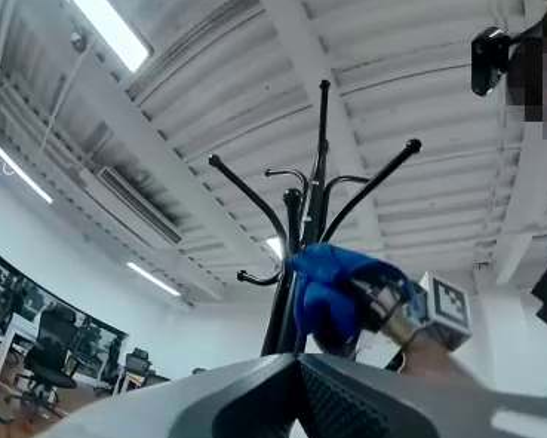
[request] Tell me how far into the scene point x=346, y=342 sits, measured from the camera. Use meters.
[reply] In this image, the depth of point x=346, y=342 is roughly 0.22 m.
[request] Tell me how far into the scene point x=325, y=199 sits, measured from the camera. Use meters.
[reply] In this image, the depth of point x=325, y=199 is roughly 0.41 m.
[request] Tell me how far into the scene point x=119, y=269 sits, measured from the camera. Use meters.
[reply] In this image, the depth of point x=119, y=269 is roughly 4.24 m.
